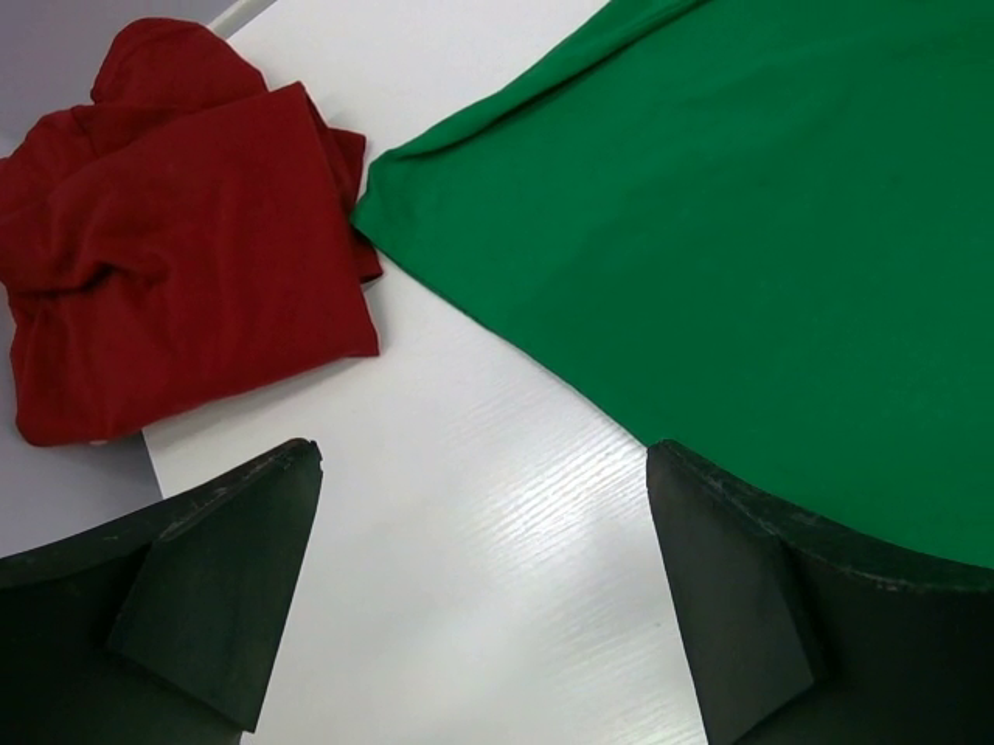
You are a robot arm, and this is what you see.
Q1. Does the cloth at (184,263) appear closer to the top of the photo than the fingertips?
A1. yes

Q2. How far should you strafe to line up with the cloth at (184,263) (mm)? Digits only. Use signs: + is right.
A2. -192

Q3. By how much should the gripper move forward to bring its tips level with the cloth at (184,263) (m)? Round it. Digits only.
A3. 0.21

